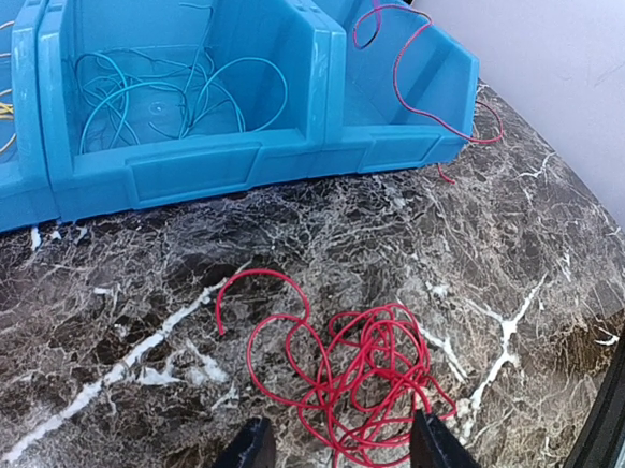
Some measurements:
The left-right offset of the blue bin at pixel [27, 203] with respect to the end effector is 149 mm left.
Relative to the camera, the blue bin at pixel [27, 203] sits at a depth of 132 mm.
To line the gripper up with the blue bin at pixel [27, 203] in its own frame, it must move 48 mm up.
